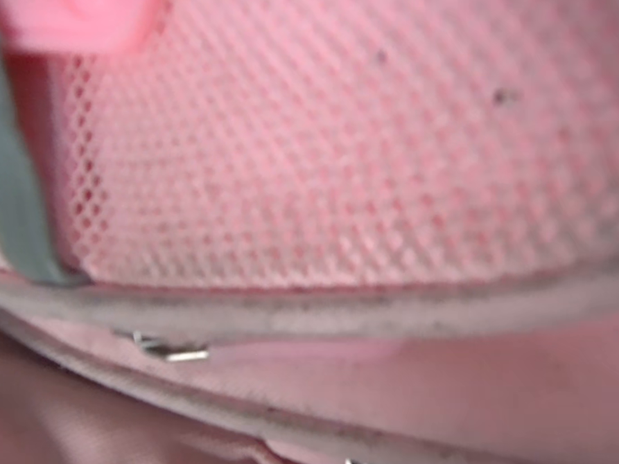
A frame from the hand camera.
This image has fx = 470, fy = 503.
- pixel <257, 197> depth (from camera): 2.1 inches
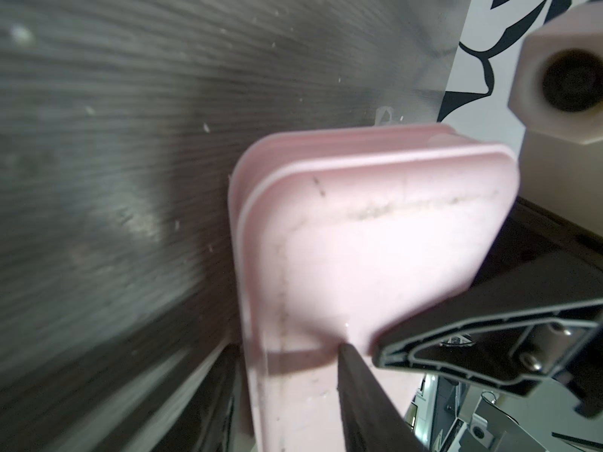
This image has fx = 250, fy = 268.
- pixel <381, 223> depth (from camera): 2.8 inches
